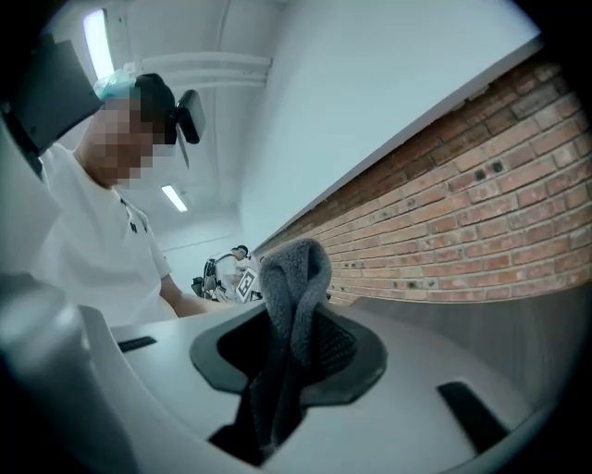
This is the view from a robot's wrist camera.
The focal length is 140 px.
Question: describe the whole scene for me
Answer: A fisheye view from a gripper or wrist camera shows a dark grey cloth held up close in the foreground. On the left, a person in a white T-shirt with a device strapped to their head leans in, and their face is pixelated. Behind them is a room with white walls, ceiling lights, a masonry wall on the right and another person farther back.

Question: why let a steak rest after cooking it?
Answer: Resting lets the juices settle back into the meat so less runs out when you cut it.

Question: Tell me the distance between the camera and pixel (256, 181). Tell me briefly.
Answer: 1.80m, roughly.

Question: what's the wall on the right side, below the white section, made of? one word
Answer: Brick

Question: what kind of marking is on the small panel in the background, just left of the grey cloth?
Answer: black and white, blocky square pattern

